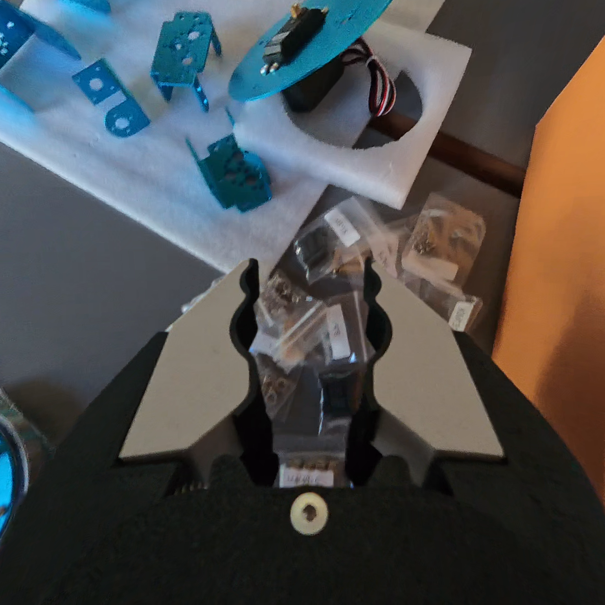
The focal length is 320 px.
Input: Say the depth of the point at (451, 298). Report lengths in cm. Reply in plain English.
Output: The point at (451, 298) lies at roughly 18.2 centimeters from the camera.
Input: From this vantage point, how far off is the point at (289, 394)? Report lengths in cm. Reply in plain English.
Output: The range from the camera to the point at (289, 394) is 18.3 centimeters.
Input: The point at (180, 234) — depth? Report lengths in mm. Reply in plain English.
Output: Looking through the camera, the point at (180, 234) is about 212 millimeters away.
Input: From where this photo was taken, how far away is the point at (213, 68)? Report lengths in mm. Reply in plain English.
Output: The point at (213, 68) appears at a camera distance of 235 millimeters.
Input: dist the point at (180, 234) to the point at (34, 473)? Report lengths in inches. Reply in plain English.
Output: The vector from the point at (180, 234) to the point at (34, 473) has a length of 6.1 inches.
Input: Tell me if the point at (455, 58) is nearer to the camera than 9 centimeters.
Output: No.
